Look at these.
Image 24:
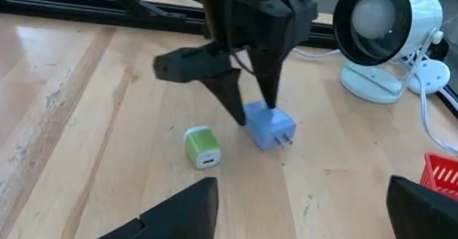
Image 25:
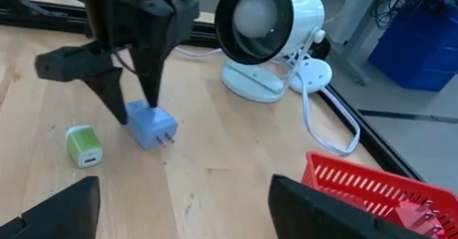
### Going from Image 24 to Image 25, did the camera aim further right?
yes

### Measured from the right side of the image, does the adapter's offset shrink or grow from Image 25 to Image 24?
shrink

